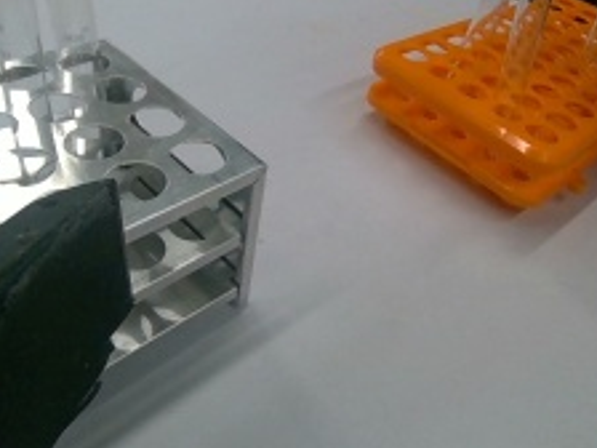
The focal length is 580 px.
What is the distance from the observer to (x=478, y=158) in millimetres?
313

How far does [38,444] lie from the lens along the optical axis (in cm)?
7.2

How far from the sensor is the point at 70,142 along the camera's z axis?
0.193 metres

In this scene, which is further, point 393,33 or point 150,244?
point 393,33

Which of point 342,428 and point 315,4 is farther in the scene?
point 315,4

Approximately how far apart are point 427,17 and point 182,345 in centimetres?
38.1

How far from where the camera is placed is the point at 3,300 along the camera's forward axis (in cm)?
6.6

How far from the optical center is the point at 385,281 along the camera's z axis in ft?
0.879

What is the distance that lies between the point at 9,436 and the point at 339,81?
35.1 cm

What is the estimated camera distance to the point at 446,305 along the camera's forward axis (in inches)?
10.33

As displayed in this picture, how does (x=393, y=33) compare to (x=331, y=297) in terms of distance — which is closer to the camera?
(x=331, y=297)

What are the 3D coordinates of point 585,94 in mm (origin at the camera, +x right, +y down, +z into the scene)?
(172, -78, 329)

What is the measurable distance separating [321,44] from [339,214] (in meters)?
0.183

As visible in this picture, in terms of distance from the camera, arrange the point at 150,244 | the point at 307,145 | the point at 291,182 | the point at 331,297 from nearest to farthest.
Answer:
the point at 150,244, the point at 331,297, the point at 291,182, the point at 307,145

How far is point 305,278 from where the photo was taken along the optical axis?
0.263m

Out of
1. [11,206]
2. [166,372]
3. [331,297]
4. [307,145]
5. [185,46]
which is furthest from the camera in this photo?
[185,46]

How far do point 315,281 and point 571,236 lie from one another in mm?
152

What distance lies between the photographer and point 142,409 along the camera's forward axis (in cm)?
21.0

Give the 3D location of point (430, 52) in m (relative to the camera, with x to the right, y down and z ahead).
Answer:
(0.079, -0.103, 0.336)

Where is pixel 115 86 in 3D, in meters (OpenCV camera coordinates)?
(-0.069, -0.053, 0.224)

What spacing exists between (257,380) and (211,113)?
6.90 inches

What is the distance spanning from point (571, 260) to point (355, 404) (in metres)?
0.151

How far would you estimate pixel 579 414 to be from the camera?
23.0cm
